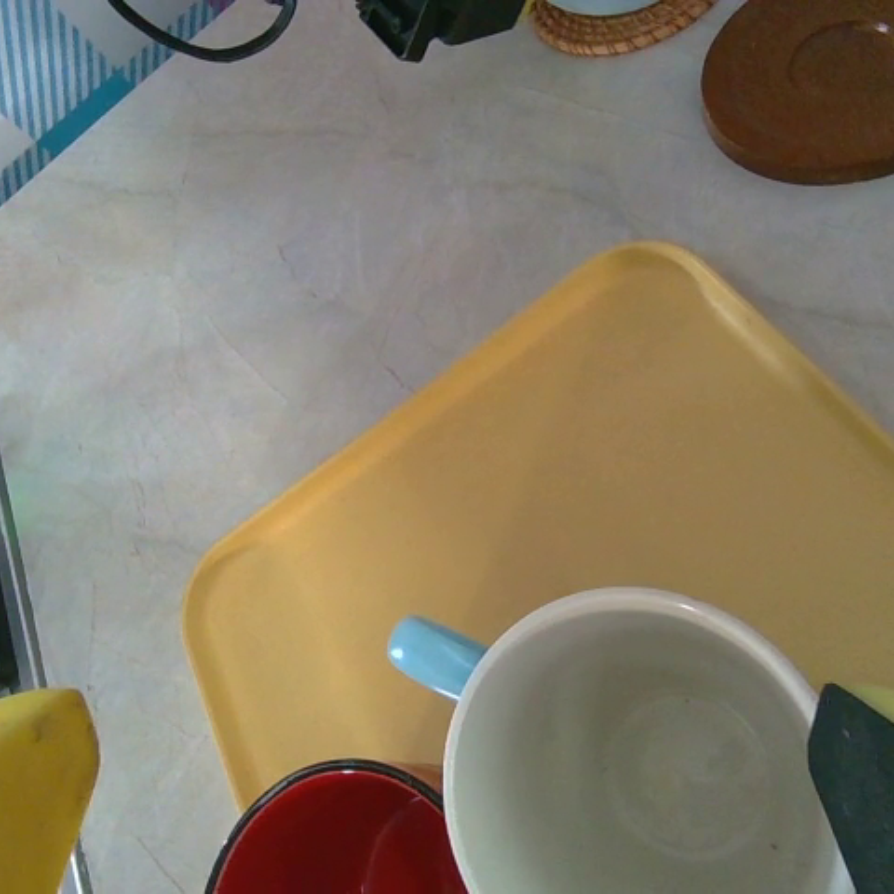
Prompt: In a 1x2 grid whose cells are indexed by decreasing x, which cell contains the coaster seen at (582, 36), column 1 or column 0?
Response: column 0

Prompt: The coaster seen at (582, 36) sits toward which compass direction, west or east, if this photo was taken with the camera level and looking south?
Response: west

